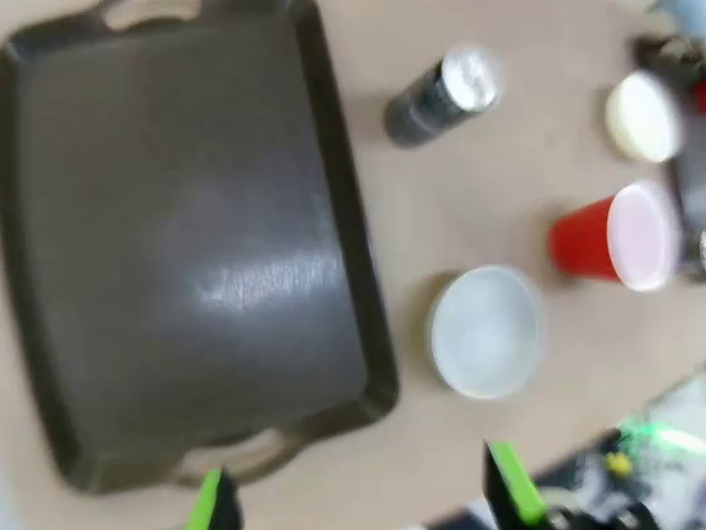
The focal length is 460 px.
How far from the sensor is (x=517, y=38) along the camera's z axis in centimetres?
46.6

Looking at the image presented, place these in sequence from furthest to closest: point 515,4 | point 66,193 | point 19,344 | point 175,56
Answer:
point 515,4
point 175,56
point 66,193
point 19,344

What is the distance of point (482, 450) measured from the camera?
0.41 metres

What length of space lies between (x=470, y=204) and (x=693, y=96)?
1.830 feet

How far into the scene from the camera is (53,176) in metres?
0.30

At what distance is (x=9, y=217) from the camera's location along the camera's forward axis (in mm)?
283

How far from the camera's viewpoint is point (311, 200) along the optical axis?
37.3cm

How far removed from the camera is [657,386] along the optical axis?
512mm

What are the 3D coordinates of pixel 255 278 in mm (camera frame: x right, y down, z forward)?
(-76, 10, 355)

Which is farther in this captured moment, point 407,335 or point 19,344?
point 407,335

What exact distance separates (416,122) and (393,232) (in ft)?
0.32

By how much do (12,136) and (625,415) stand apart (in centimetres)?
71.2

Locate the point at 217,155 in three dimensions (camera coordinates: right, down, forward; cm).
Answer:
(-10.7, -8.8, 35.0)

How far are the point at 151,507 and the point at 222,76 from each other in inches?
14.32

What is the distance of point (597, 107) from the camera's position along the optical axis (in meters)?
0.50

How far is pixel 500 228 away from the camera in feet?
1.43

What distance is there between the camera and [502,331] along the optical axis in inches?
16.82

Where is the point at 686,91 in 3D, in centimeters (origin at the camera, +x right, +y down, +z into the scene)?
(55.9, -29.7, 59.0)

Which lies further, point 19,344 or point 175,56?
point 175,56

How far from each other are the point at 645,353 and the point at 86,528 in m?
0.65

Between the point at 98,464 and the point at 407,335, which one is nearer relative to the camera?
the point at 98,464

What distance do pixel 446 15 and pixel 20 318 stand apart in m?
0.49

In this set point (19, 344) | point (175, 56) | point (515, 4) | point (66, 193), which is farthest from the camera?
point (515, 4)
